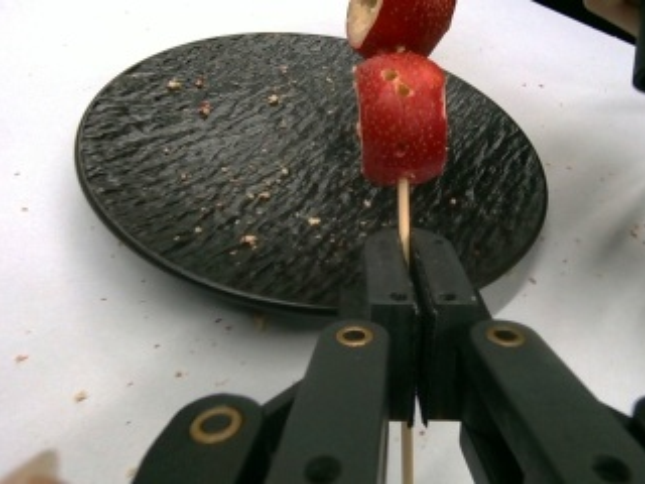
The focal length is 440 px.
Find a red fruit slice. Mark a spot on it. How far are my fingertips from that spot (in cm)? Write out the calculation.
Where the fingertips would meet: pixel (396, 271), depth ≈ 11.4 cm
Red fruit slice: pixel (398, 77), depth ≈ 9.2 cm
Ahead = object depth - fingertip depth = 9.2 - 11.4 = -2.2 cm
Right of the fingertips ≈ -0.1 cm
Down from the fingertips ≈ -4.2 cm
Distance = √(ahead² + right² + down²) = √((-2.2)² + (-0.1)² + (-4.2)²) = 4.7 cm
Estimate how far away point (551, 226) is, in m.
0.22
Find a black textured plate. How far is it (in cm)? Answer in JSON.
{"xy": [226, 188], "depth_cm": 18.3}
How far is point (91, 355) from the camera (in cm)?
13.7
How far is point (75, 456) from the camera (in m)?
0.12
